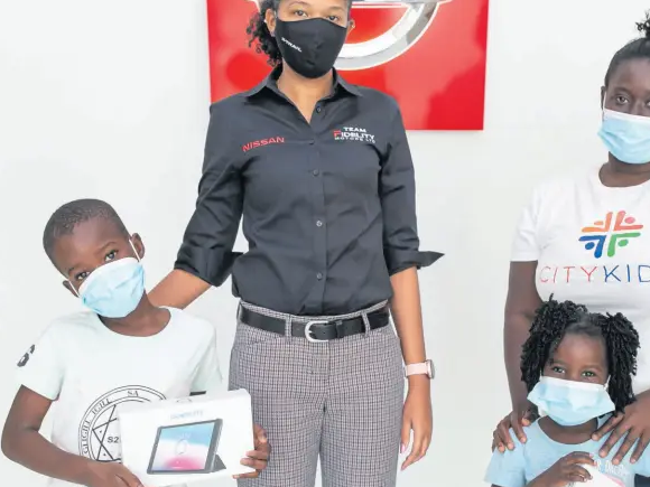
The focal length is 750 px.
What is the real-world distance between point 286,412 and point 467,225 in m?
1.24

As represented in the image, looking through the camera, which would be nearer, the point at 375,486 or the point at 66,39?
the point at 375,486

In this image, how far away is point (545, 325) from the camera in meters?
1.49

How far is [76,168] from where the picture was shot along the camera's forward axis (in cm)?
252

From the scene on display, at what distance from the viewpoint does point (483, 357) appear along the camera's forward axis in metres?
2.63

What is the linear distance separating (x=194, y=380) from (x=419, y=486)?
1.42m

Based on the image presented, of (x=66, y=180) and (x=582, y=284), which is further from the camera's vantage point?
(x=66, y=180)

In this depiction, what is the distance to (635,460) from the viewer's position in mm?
1400

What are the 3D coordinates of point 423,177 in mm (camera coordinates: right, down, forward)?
(333, -225, 2521)

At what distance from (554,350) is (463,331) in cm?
119

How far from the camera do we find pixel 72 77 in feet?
8.09

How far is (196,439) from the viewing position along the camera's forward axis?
1.38 meters

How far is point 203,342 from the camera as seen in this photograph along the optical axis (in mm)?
1530

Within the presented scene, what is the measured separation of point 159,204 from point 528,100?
129cm

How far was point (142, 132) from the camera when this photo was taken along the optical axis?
2.50 meters

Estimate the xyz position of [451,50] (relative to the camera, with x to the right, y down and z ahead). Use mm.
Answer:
(410, -627, 2409)

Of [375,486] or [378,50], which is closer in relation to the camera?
[375,486]

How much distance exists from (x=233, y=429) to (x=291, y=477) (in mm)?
254

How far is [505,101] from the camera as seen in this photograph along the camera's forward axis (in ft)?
8.14

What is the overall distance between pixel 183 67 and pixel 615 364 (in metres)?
1.67

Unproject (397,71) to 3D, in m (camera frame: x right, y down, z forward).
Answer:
(0.24, -0.56, 2.42)
